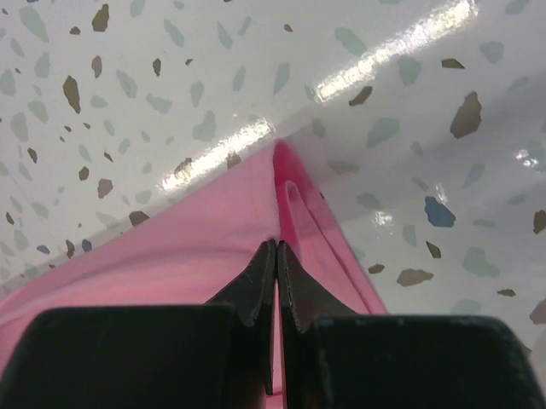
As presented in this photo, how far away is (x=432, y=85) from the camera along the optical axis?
0.17 metres

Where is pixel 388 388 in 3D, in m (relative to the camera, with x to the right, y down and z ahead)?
(0.010, 0.016, 0.029)

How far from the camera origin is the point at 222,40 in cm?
19.3

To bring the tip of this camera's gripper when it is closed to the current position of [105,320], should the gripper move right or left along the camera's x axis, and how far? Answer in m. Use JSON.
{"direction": "left", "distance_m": 0.016}

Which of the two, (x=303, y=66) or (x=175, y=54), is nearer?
(x=303, y=66)

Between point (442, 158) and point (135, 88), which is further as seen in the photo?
point (135, 88)

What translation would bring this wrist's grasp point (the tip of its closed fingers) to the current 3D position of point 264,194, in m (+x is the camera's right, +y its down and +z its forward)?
(-0.008, -0.027, 0.058)

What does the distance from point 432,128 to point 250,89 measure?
104 mm

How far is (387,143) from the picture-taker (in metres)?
0.18

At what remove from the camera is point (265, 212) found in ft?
0.68

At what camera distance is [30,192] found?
0.948ft

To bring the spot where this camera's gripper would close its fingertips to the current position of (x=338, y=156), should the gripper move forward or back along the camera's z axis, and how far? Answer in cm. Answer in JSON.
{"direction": "forward", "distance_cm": 4.6}

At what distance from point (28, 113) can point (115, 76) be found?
0.09m

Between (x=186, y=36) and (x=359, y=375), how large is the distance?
215 millimetres

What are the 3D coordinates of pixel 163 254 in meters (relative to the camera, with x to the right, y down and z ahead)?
(-0.088, 0.034, 0.255)

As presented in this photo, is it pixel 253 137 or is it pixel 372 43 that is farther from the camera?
pixel 253 137

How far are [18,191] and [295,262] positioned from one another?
297 millimetres

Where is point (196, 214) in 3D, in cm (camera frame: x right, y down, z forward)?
(-5.9, 0.3, 23.7)

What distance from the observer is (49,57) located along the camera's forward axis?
23.4 cm

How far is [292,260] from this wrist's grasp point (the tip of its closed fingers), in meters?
0.03

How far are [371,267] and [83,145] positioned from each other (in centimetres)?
22.8

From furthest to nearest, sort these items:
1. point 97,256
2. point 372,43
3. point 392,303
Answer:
1. point 97,256
2. point 392,303
3. point 372,43

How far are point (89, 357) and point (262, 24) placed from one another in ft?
0.63

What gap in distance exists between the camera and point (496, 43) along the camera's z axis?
15.4 cm

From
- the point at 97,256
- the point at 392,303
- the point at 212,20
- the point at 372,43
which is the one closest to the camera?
the point at 372,43

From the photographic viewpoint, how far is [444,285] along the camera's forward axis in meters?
0.20

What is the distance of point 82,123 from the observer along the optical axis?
245 mm
